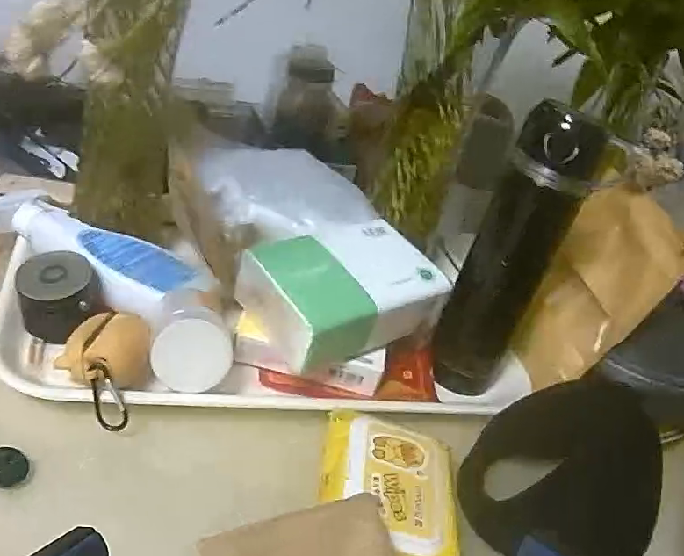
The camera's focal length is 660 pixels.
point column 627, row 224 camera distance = 533 mm
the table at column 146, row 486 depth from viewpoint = 361 mm
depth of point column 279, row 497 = 382 mm
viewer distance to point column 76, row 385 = 402 mm
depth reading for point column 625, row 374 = 497 mm
